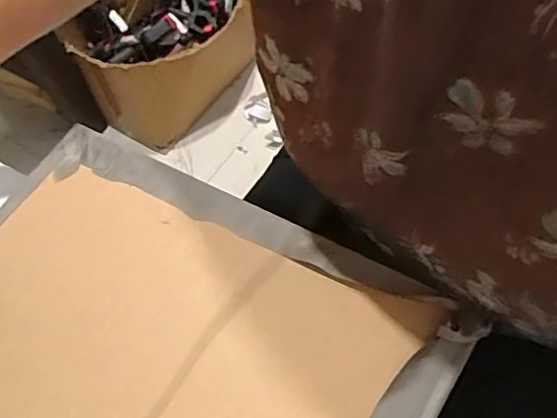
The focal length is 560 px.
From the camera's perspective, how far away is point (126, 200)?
42.8 centimetres

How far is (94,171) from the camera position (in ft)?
1.466

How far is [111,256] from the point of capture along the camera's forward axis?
407mm

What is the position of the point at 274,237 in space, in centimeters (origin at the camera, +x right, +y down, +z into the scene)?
(-0.3, 2.0, 39.1)

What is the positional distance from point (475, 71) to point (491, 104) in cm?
1.5

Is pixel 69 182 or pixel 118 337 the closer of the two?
pixel 118 337

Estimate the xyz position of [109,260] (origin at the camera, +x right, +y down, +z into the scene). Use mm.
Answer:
(-126, 39, 405)

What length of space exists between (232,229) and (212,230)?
1.5 centimetres

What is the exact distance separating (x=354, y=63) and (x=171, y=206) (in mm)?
207

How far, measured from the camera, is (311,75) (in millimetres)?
280

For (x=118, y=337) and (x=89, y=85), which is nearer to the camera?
(x=118, y=337)

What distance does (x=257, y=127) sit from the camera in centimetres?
140.2

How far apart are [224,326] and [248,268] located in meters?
0.044

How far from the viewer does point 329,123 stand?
287 millimetres

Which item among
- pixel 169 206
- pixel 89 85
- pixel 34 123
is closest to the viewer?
pixel 169 206

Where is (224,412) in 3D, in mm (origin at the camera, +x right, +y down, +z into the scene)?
(-34, 126, 332)

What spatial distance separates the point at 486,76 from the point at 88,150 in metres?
0.342

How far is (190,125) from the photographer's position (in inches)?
56.40

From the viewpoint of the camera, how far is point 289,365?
0.344m

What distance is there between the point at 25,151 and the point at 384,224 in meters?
1.432

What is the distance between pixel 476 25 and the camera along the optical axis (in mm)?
194

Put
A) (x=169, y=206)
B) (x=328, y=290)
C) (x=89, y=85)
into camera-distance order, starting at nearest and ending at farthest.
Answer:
(x=328, y=290)
(x=169, y=206)
(x=89, y=85)

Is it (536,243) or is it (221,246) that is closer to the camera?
(536,243)
